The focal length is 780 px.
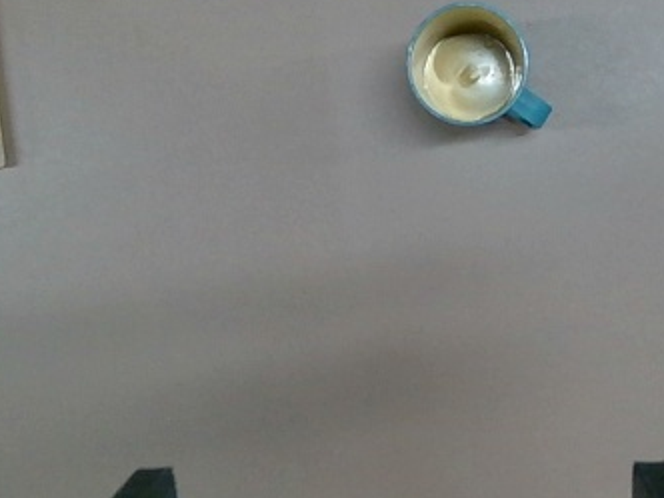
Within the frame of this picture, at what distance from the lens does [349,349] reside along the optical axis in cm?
64.8

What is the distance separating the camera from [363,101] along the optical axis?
2.041 ft

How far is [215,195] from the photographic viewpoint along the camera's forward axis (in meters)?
0.66

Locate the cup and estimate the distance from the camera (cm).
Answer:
(469,73), 59.7 cm

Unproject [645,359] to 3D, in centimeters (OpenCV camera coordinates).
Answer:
(25.0, 8.9, 59.7)

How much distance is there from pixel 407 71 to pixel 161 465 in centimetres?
38.9

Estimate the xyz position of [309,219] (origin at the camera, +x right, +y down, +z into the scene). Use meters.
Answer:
(-0.017, -0.025, 0.643)

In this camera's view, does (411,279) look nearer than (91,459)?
Yes

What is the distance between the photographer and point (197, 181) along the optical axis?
659 millimetres

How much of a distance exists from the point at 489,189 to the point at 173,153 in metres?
0.26

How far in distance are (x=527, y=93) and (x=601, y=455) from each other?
29.8cm

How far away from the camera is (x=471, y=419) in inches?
24.93

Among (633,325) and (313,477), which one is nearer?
(633,325)

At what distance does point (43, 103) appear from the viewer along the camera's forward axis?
2.231ft

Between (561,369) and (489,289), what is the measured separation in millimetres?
87

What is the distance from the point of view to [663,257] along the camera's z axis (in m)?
0.58

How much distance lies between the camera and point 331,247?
642mm

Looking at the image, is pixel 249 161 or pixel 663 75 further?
pixel 249 161
